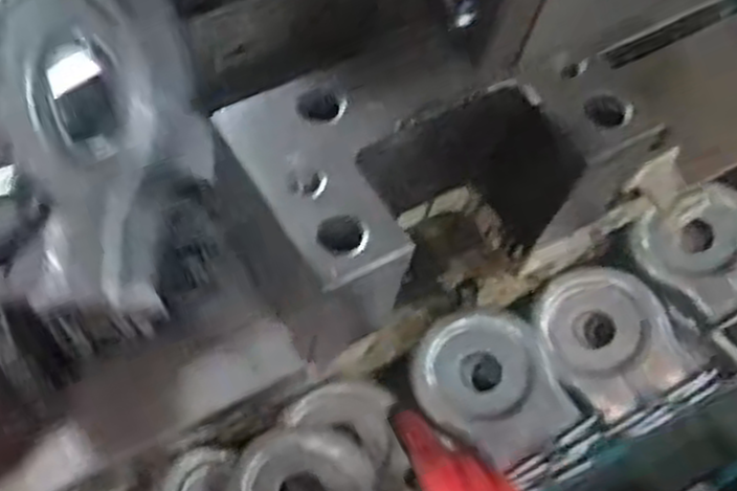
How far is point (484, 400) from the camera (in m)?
0.589
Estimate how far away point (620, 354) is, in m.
0.628
